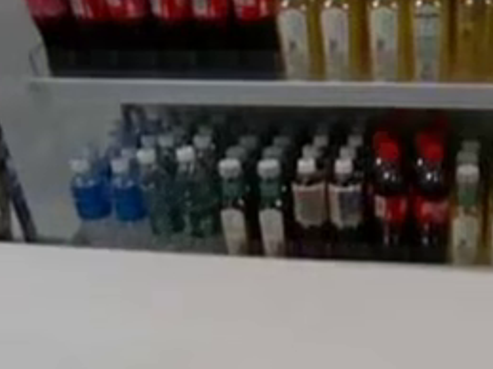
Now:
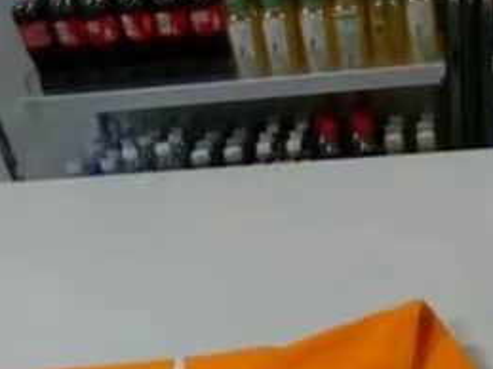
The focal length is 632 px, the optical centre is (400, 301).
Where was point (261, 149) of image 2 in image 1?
[304, 167]
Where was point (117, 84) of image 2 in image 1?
[136, 72]
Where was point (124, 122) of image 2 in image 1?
[148, 112]
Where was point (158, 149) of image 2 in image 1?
[181, 153]
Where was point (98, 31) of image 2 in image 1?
[119, 4]
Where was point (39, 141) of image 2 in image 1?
[42, 130]
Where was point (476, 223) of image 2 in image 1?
out of view
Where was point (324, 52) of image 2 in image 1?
[394, 56]
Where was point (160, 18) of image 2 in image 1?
out of view
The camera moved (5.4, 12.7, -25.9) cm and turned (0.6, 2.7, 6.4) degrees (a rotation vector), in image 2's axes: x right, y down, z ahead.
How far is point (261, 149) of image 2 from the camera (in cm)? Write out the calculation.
Match in image 1: (304, 167)
Lens distortion: small
With the camera's turn undone = (304, 167) rotated by (-0.6, -2.7, -6.4) degrees = (259, 186)
Parallax in y = 186 - 149 = 37 px
Pixels from centre = 186 - 301 = -115 px
Depth = (focal length * move down - pixels from centre * move ahead) / parallax = (632 * 12.7 - (-115) * (-25.9)) / 37 = (8026.4 - 2978.5) / 37 = 5047.9 / 37 = 136.4 cm
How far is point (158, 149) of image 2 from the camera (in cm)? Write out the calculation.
Match in image 1: (181, 153)
Lens distortion: small
With the camera's turn undone = (181, 153) rotated by (-0.6, -2.7, -6.4) degrees = (133, 185)
Parallax in y = 185 - 149 = 36 px
Pixels from centre = 185 - 301 = -116 px
Depth = (focal length * move down - pixels from centre * move ahead) / parallax = (632 * 12.7 - (-116) * (-25.9)) / 36 = (8026.4 - 3004.4) / 36 = 5022 / 36 = 139.5 cm
